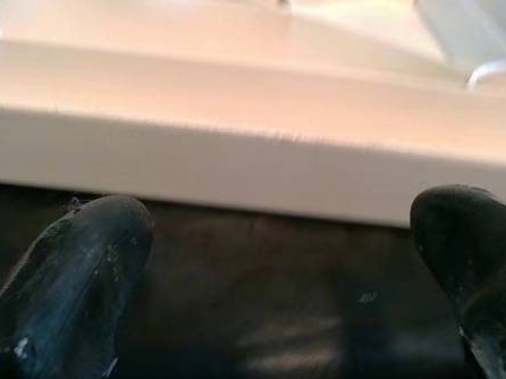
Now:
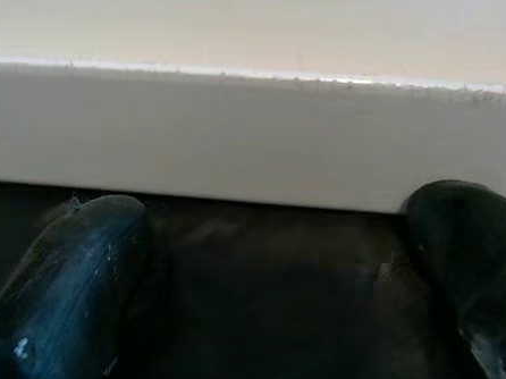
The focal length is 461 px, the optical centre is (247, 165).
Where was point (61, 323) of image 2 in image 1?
on the gripper
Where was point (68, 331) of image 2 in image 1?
on the gripper
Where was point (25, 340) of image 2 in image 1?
on the gripper
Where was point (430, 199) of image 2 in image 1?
on the gripper
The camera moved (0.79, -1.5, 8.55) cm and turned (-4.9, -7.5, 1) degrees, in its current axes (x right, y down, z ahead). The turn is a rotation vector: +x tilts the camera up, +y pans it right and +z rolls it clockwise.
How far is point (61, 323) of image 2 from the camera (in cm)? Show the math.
In image 1: it moves with the camera, so can't triangulate
Estimated depth ≈ 6.2 cm
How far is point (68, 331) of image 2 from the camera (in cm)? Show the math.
In image 1: it moves with the camera, so can't triangulate
Estimated depth ≈ 6.3 cm
